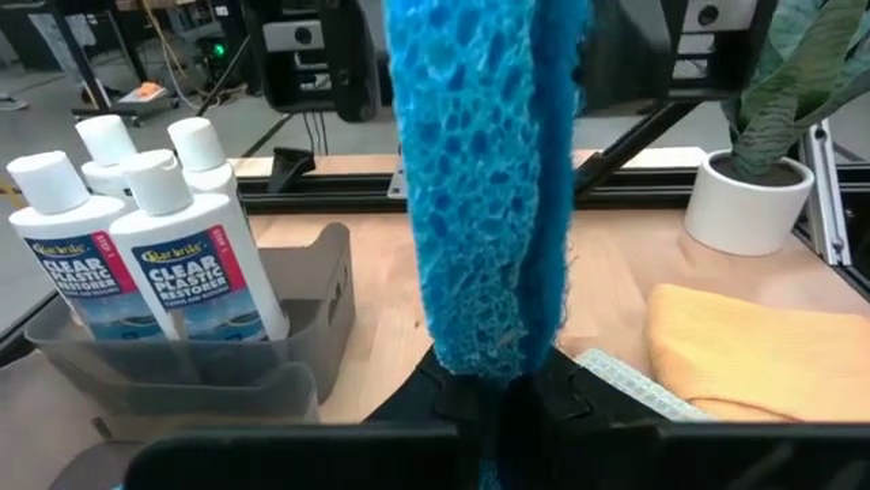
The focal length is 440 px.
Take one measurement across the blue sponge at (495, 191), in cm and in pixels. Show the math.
Actual size ≈ 2.3 cm
Opposite edges: (408, 191), (571, 191)
Size in pixels = 571 − 408 = 163 px
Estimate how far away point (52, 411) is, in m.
0.281
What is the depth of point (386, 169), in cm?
62.4
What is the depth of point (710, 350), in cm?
29.9
